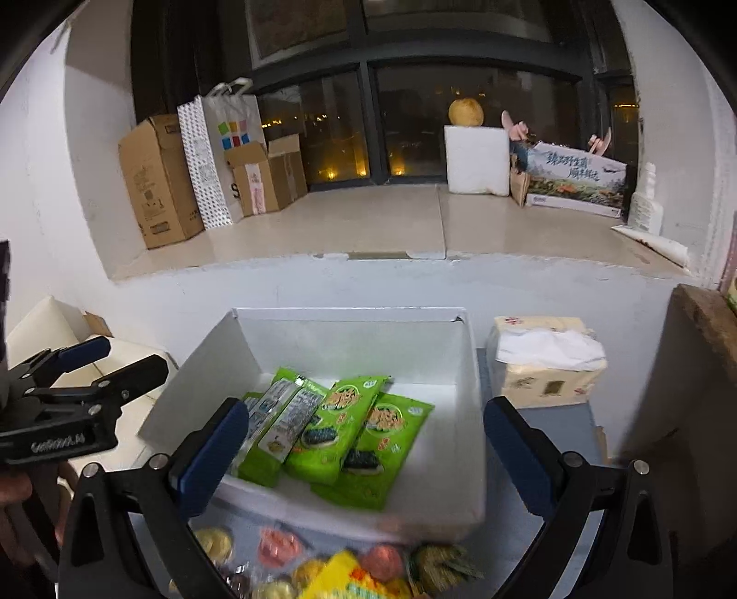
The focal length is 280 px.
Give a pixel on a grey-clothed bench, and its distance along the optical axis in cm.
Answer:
(553, 429), 26.2 cm

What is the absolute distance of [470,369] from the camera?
228 millimetres

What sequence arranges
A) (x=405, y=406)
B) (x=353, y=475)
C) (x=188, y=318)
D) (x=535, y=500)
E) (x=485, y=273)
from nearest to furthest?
(x=535, y=500), (x=353, y=475), (x=405, y=406), (x=485, y=273), (x=188, y=318)

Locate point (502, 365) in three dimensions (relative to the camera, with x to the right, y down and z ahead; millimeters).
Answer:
(152, 51, 281)

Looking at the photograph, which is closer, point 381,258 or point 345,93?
point 381,258

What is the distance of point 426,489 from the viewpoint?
24.0 cm

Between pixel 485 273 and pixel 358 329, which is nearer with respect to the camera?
pixel 358 329

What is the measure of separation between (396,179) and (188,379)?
0.81m

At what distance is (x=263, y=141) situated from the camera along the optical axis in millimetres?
798

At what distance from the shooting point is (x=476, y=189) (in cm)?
62.3

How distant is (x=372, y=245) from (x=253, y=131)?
0.70 m

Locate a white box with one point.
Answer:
(465,369)

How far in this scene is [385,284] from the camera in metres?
0.42

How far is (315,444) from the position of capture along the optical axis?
272mm

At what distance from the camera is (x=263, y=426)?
0.951ft

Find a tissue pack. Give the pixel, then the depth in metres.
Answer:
[546,369], 0.249 metres

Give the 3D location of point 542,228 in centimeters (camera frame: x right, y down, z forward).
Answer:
(32.9, -16.6, 42.7)

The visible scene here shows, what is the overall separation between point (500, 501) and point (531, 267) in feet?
1.00

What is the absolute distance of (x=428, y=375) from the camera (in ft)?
1.11

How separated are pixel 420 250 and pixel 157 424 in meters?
0.39
